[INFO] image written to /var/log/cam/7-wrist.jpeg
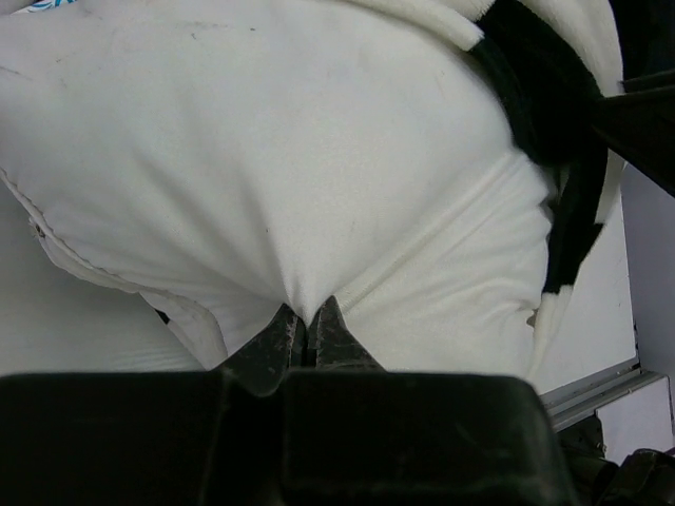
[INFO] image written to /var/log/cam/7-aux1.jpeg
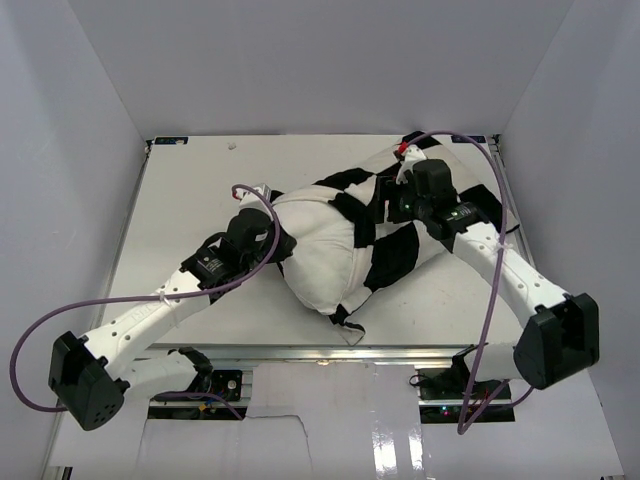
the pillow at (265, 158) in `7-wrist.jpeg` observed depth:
0.138 m
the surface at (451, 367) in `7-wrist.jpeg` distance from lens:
0.169 m
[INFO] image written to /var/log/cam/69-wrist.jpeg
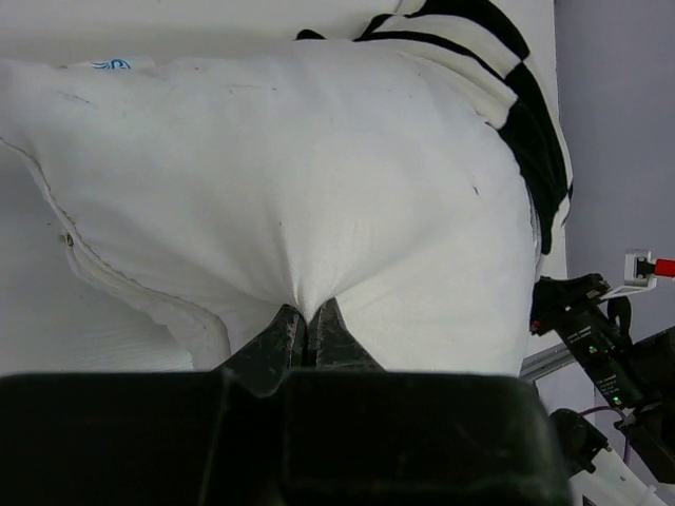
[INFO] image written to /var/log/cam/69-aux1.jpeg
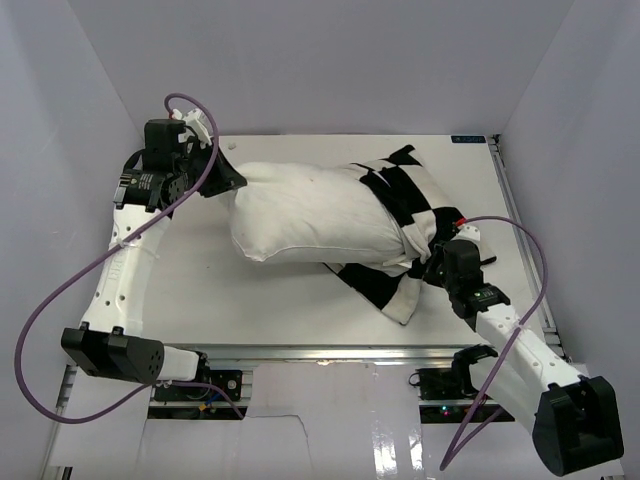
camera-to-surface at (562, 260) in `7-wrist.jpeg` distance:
0.215 m
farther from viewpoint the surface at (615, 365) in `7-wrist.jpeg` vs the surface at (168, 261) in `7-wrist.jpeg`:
The surface at (615, 365) in `7-wrist.jpeg`
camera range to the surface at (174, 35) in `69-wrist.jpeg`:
0.405 m
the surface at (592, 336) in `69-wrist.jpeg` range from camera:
0.469 m
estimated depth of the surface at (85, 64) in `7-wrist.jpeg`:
0.129 m
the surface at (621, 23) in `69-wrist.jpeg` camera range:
0.699 m
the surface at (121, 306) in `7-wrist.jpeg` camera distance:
0.283 m
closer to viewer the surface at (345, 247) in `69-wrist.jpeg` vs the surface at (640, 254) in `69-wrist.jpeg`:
The surface at (345, 247) in `69-wrist.jpeg`
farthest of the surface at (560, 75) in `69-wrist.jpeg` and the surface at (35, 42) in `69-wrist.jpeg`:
The surface at (560, 75) in `69-wrist.jpeg`
